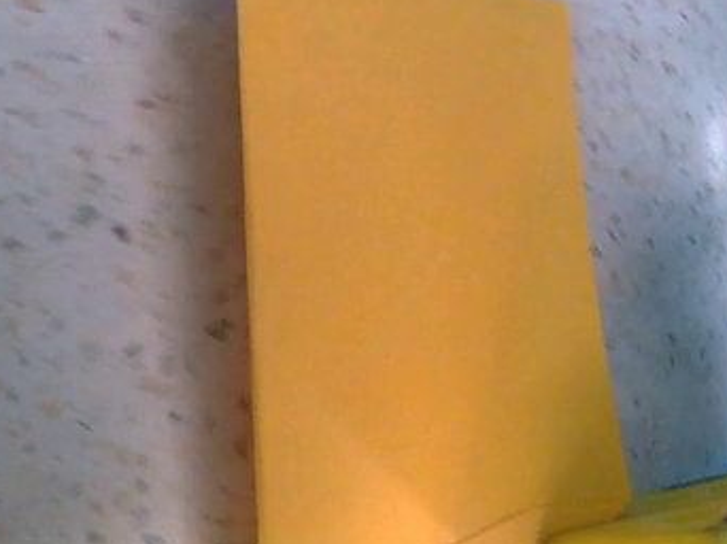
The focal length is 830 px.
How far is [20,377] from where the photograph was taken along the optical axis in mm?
102

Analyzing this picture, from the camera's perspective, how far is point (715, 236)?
0.740 feet

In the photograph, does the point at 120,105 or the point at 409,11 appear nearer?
the point at 120,105

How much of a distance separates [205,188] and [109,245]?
0.060 ft

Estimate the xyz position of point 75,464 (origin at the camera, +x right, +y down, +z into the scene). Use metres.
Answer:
(-0.039, 0.026, 0.106)

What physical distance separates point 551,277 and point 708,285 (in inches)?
2.73

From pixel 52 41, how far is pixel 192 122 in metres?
0.023

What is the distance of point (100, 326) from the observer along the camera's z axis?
11.0 centimetres

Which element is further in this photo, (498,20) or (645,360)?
(645,360)

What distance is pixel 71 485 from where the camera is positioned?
0.345 feet

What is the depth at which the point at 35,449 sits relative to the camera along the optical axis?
0.335 feet

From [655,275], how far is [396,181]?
88mm

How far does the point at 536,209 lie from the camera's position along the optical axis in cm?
17.2

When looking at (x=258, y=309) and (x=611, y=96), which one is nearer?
(x=258, y=309)

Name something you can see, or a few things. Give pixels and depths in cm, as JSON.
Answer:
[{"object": "paper", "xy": [417, 268], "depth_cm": 14.8}]

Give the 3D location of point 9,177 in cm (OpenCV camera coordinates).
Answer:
(-4.5, -1.2, 10.3)

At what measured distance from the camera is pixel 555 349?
0.173 m

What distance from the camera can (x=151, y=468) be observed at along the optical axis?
11.4cm
